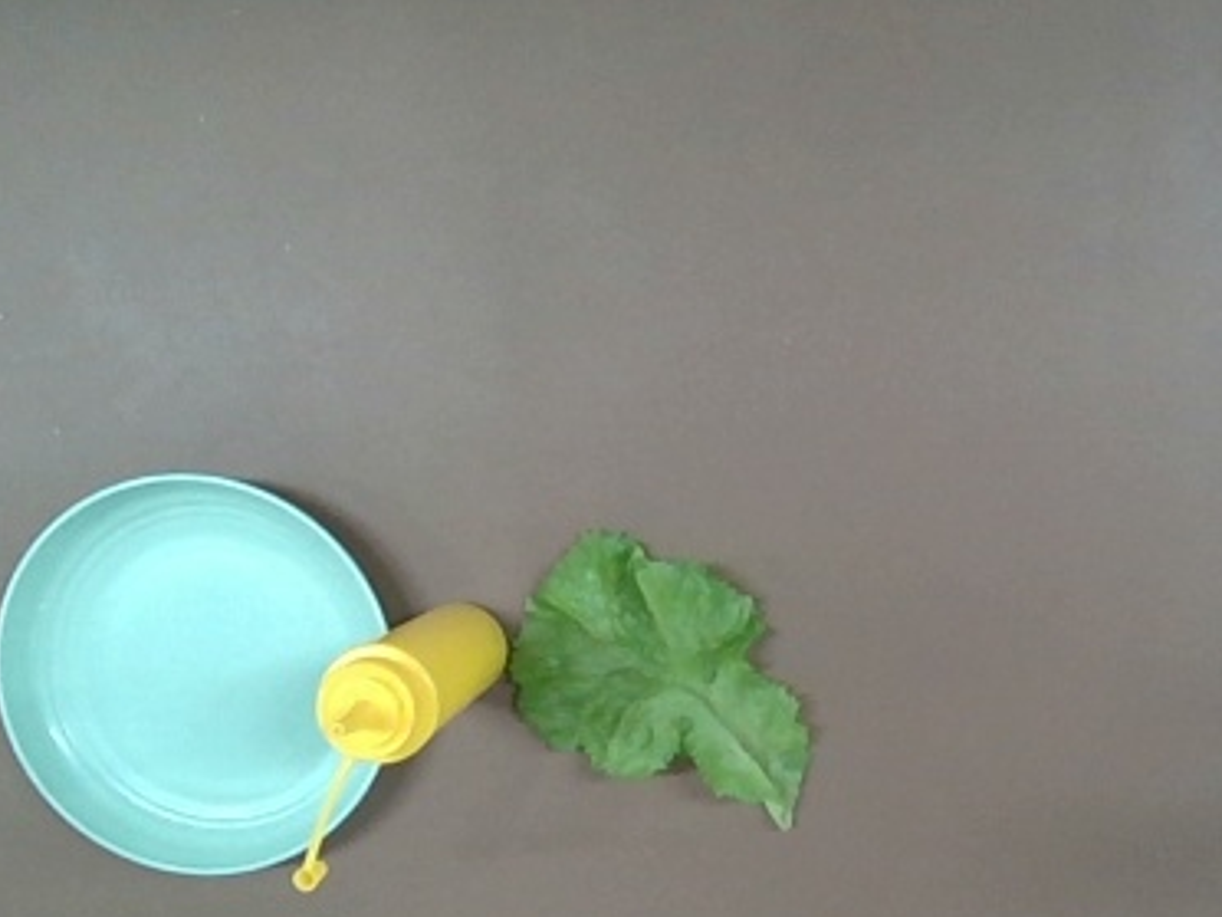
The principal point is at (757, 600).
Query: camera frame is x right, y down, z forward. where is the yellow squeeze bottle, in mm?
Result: [-140, 36, 482]
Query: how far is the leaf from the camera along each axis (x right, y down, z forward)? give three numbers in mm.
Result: [-60, 36, 624]
